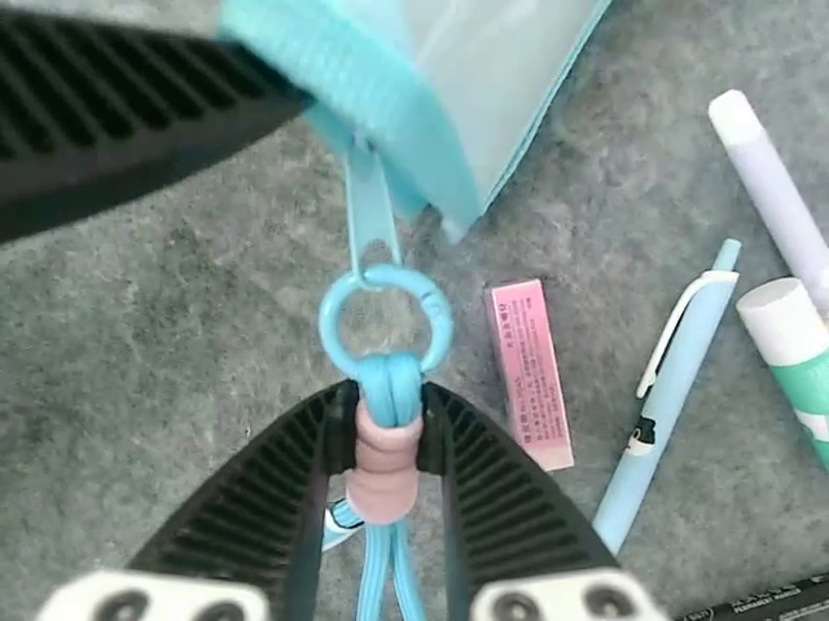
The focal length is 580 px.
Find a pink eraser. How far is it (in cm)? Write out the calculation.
Location: (522, 339)
Edges: (505, 382), (557, 372)
Apparent size = sqrt((557 - 505)^2 + (382 - 372)^2) = 53 px
True size ≈ 1.6 cm
Depth = focal length * true size / apparent size = 580 * 1.6 / 53 = 17.5 cm
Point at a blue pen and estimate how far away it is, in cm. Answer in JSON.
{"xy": [694, 317], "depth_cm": 19.1}
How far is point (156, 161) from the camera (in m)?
0.081
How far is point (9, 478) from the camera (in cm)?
18.7
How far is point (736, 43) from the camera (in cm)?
18.9
